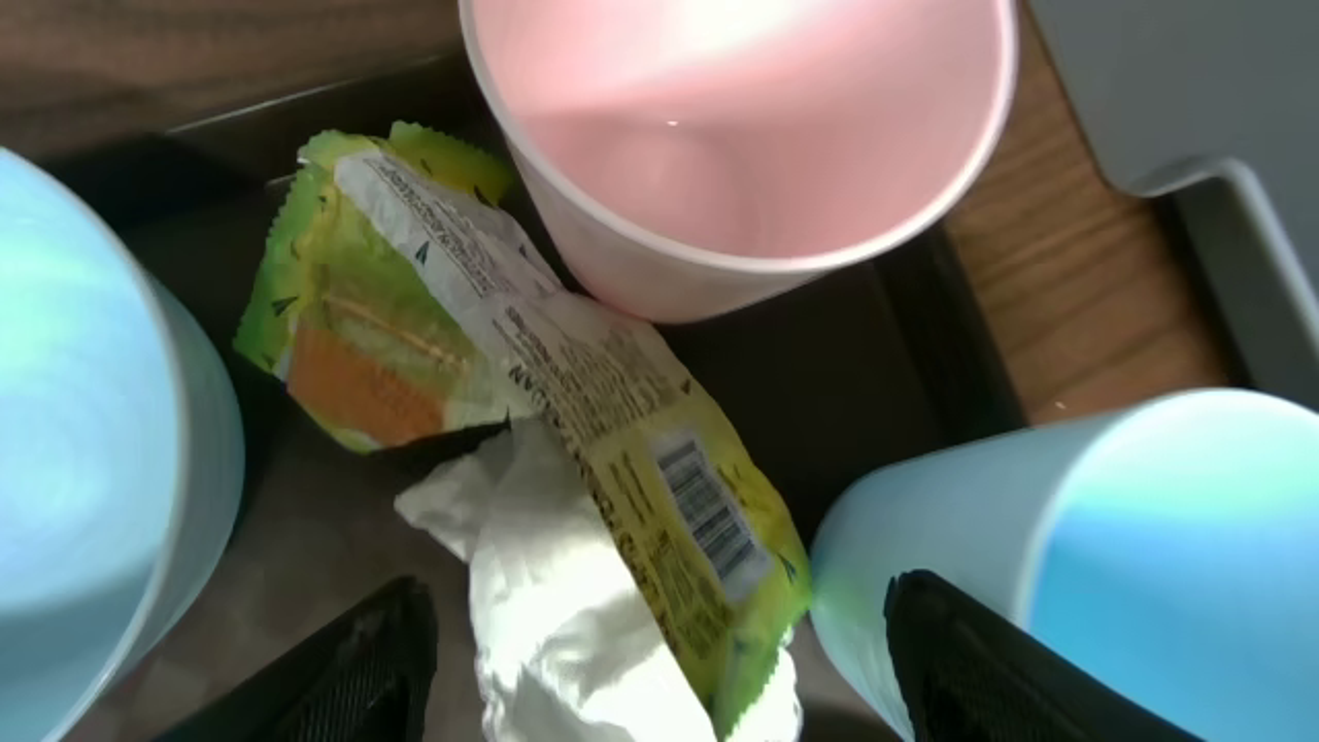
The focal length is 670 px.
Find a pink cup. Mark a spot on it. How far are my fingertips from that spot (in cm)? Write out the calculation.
Where the fingertips would meet: pixel (657, 609), depth ≈ 9.5 cm
Pink cup: pixel (753, 196), depth ≈ 16.2 cm
Forward = object depth − fingertip depth = 16.2 − 9.5 = 6.7 cm
Right of the fingertips ≈ 2.2 cm
Down from the fingertips ≈ -7.6 cm
Distance = √(forward² + right² + down²) = √(6.7² + 2.2² + (-7.6)²) = 10.4 cm
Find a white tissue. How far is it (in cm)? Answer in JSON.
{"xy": [580, 677], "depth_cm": 13.4}
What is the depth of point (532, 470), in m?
0.14
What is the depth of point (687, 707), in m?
0.13
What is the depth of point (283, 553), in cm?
15.0
